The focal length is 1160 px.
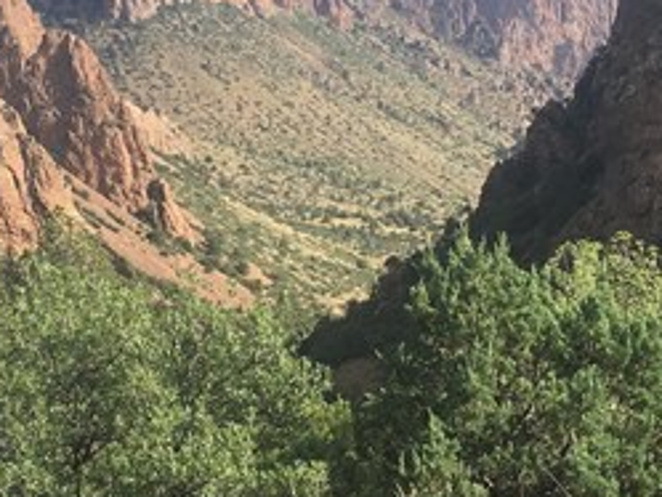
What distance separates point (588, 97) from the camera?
6117cm

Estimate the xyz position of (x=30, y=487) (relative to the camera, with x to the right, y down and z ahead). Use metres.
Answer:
(-5.24, 4.17, 19.84)

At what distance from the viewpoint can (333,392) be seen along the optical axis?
38358 millimetres

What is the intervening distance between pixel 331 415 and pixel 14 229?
5536 cm

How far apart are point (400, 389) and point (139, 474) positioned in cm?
511

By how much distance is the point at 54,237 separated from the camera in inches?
3055

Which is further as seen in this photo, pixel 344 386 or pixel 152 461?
pixel 344 386

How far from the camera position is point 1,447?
22.3m

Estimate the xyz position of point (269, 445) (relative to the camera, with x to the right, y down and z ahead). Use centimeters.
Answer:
(-128, 407, 2387)

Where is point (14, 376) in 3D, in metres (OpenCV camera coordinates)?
(-6.25, 2.52, 22.52)

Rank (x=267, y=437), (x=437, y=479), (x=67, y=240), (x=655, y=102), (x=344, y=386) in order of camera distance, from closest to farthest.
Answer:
(x=437, y=479), (x=267, y=437), (x=344, y=386), (x=655, y=102), (x=67, y=240)

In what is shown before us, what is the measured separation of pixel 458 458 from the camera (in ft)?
53.5

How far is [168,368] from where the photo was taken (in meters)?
23.8

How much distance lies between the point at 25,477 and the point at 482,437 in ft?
26.8

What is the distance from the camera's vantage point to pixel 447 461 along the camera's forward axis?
15.1 meters

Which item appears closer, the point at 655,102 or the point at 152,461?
the point at 152,461

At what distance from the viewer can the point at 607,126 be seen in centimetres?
5487

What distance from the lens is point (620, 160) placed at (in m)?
51.4

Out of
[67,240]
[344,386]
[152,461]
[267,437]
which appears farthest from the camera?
[67,240]

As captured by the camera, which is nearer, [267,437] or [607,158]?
[267,437]

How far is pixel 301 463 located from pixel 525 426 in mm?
4636

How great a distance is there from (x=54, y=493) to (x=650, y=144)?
36614mm

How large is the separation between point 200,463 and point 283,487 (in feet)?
4.70
